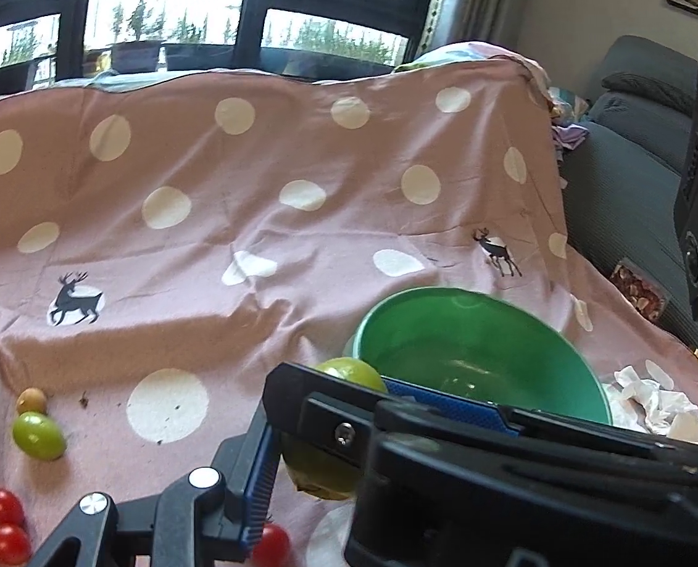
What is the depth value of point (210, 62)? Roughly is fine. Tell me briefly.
Relative to the camera, point (210, 62) sits at a depth of 1.05 meters.
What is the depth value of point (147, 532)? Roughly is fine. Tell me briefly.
Relative to the camera, point (147, 532) sits at a depth of 0.06 meters.
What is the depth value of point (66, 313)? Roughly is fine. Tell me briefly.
Relative to the camera, point (66, 313) sits at a depth of 0.31 meters.
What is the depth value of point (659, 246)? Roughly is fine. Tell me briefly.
Relative to the camera, point (659, 246) sits at a depth of 0.56 meters.
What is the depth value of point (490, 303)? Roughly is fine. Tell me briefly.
Relative to the camera, point (490, 303) sits at a depth of 0.33 meters.
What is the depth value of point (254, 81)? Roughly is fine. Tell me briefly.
Relative to the camera, point (254, 81) sits at a depth of 0.57 meters.
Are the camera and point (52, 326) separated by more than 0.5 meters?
nope
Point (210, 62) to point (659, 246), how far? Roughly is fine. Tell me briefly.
The vector from point (210, 62) to point (659, 246) has a length of 1.35 meters.
